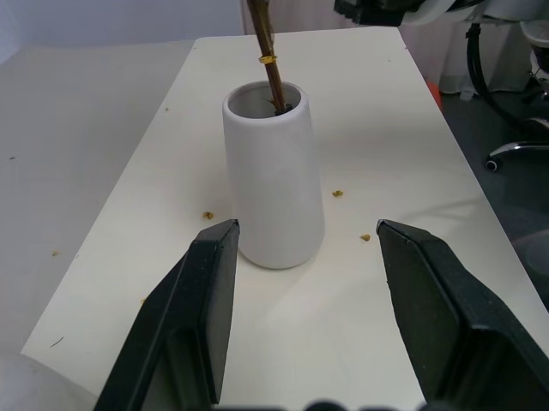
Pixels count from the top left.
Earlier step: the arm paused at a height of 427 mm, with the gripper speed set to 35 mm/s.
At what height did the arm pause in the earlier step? 427 mm
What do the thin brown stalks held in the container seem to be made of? Dried plant stems or wood
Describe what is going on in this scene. Two black gripper fingers are open on either side of a white vase standing on a white surface. Thin brown stems or sticks poke out of the vase, and a few small yellowish-brown bits are scattered around it. Part of some other equipment and the base of a wheeled chair are visible in the background.
How wide is the tapered vase at (274, 172), so I know how far to open the claw (millimeters)? Just the number. 60
